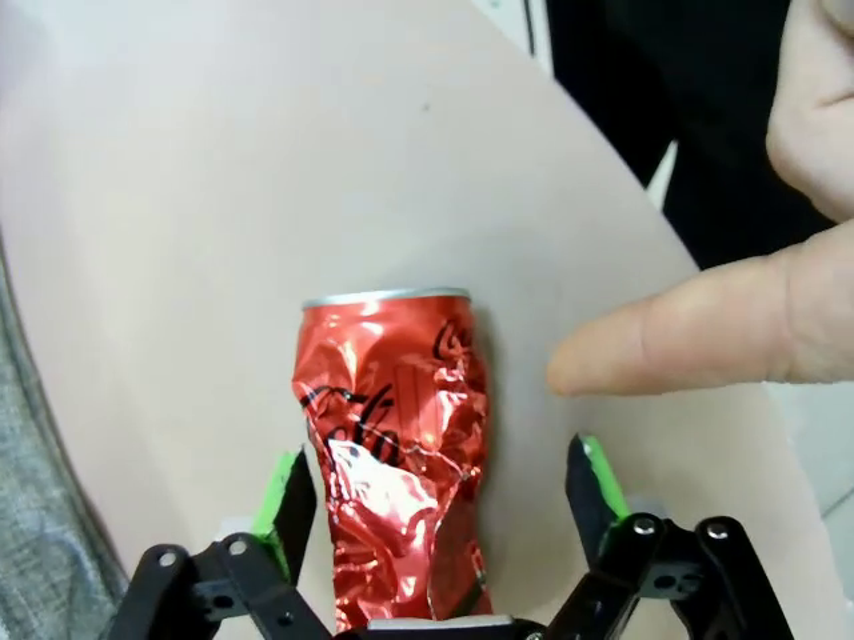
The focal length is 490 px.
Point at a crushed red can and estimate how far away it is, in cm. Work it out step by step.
Position in the image: (394, 427)
Opposite edges: (319, 465), (488, 447)
Apparent size = sqrt((488 - 319)^2 + (465 - 447)^2) = 170 px
Real size: about 4.6 cm
Depth = focal length * real size / apparent size = 490 * 4.6 / 170 = 13.3 cm
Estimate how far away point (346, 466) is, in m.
0.123
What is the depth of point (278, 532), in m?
0.107
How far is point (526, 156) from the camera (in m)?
0.163
